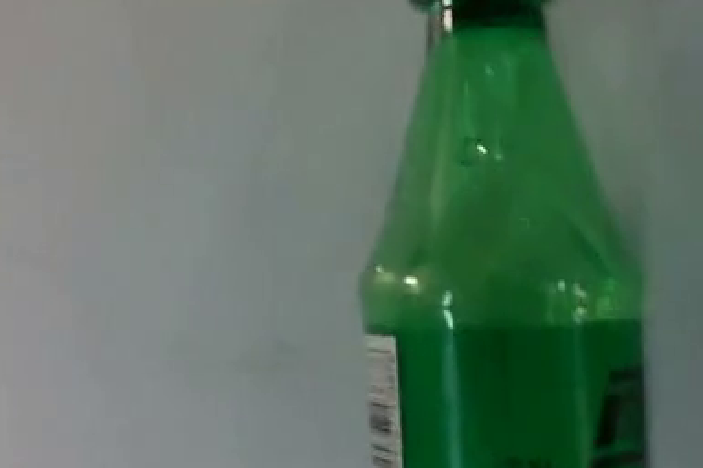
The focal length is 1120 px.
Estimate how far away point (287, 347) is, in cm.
28.6
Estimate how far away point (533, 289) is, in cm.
22.0
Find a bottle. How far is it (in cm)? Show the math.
Position in the image: (503, 298)
Edges: (368, 344), (641, 334)
Span in pixels = √((641 - 368)² + (344 - 334)²) = 273 px
Physical span ≈ 5.7 cm
Distance = focal length · physical span / span in pixels = 1120 · 5.7 / 273 = 23.4 cm
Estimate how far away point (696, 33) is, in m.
0.269
